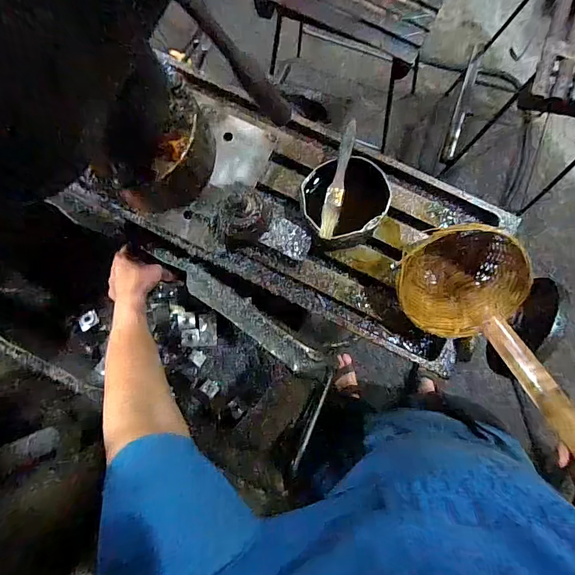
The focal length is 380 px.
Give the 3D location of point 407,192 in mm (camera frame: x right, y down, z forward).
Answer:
(168, -134, 512)

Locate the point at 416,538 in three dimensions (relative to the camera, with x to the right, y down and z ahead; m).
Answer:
(0.090, 0.174, 0.264)

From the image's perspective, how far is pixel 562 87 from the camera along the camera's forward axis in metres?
0.69

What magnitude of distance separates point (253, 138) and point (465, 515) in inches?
18.64

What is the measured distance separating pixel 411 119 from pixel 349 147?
1.14 metres

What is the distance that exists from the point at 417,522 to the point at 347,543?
0.06 metres

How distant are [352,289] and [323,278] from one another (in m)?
0.04

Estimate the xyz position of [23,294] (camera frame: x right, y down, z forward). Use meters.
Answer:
(-0.384, 0.008, 0.563)

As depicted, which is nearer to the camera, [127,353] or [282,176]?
[127,353]

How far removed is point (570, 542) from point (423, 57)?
5.421 feet

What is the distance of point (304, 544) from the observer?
0.882ft

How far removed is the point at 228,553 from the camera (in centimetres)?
25.2

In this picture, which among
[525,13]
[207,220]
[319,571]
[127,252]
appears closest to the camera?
[319,571]

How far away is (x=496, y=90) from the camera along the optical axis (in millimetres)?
1309

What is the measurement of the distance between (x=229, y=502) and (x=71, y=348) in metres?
0.41

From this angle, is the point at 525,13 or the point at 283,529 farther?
the point at 525,13

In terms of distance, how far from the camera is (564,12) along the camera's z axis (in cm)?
70.5

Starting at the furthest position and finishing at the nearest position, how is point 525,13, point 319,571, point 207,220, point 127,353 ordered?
point 525,13
point 207,220
point 127,353
point 319,571

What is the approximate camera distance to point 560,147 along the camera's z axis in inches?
52.30

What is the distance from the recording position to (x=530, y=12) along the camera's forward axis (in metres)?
1.26

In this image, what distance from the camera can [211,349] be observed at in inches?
25.55

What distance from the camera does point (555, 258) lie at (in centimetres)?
133.0

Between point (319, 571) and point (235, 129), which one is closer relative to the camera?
point (319, 571)
